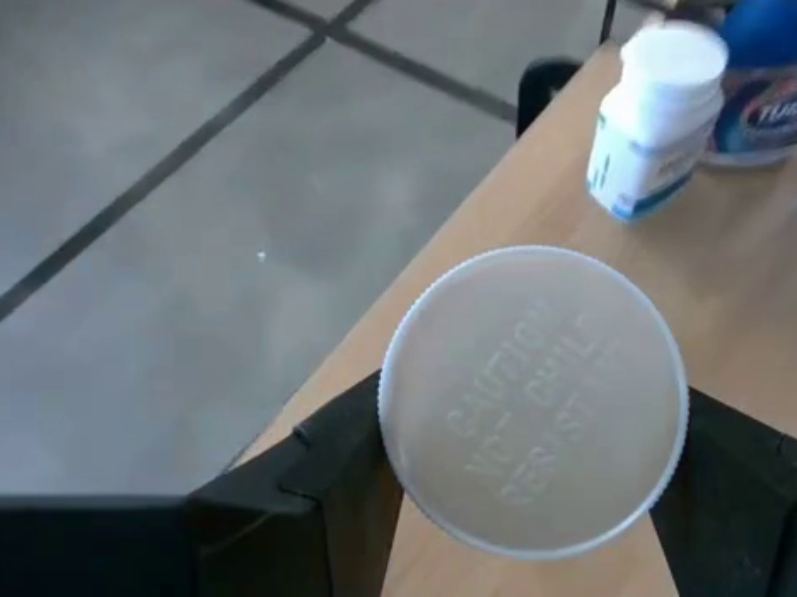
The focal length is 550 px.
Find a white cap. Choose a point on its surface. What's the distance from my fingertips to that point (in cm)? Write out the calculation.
Where the fingertips would meet: pixel (529, 391), depth ≈ 11.0 cm
White cap: pixel (533, 382), depth ≈ 7.9 cm
Forward = object depth − fingertip depth = 7.9 − 11.0 = -3.1 cm
Right of the fingertips ≈ -0.2 cm
Down from the fingertips ≈ -0.6 cm
Total distance = √(forward² + right² + down²) = √((-3.1)² + (-0.2)² + (-0.6)²) = 3.2 cm
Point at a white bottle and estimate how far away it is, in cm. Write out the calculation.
Position in the image: (663, 104)
Edges: (617, 218), (692, 24)
Span in the image = √((692 − 617)² + (218 − 24)²) = 208 px
Real span ≈ 9.0 cm
Depth = focal length × real span ÷ span in the image = 550 × 9.0 ÷ 208 = 23.8 cm
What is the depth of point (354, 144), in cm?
167.5
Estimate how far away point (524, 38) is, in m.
1.875
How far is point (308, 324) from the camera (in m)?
1.384
